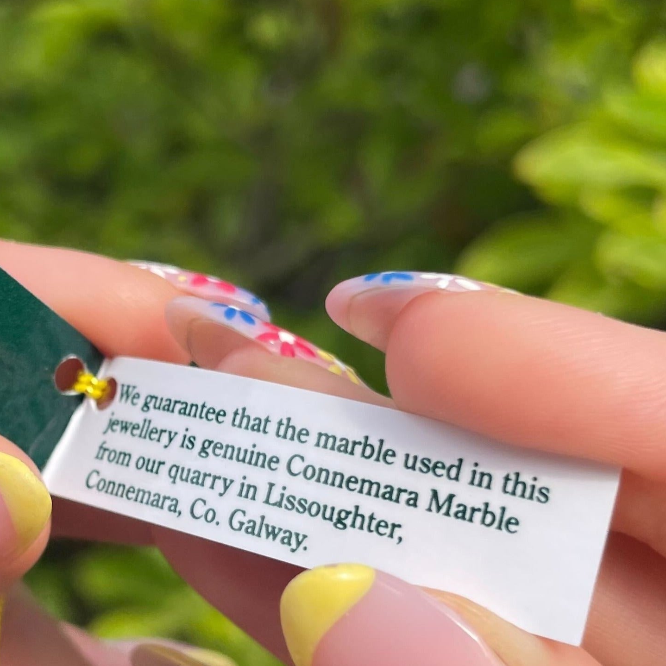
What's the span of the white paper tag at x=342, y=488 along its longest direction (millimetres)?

34

